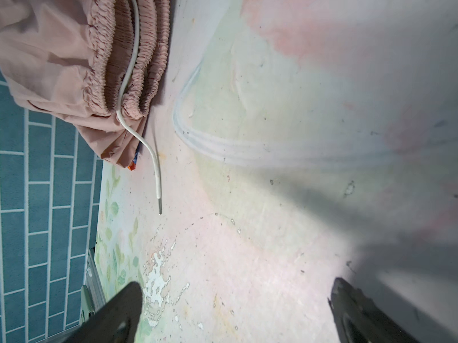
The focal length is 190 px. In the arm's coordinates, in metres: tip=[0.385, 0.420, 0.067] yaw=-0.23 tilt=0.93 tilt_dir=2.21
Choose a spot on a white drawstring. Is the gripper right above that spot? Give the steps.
White drawstring: at (137, 32)
Going straight down, the gripper lands at: (283, 263)
Error right in the image: about -0.138 m
Error up in the image: about 0.204 m
Image right, in the arm's axes = (cos(yaw), sin(yaw)) = (cos(-0.23), sin(-0.23)) = (0.974, -0.228)
Image up, in the arm's axes = (-sin(yaw), cos(yaw)) = (0.228, 0.974)
Move = error right * image right + error up * image up = -0.138 * (0.974, -0.228) + 0.204 * (0.228, 0.974) = (-0.088, 0.230) m
Goal = tip + move = (0.385, 0.420) + (-0.088, 0.230) = (0.297, 0.650) m
Distance to move = sqrt((-0.088)^2 + 0.230^2) = 0.246 m
Lined up (within 0.02 m)? 0.246 >= 0.02, so no
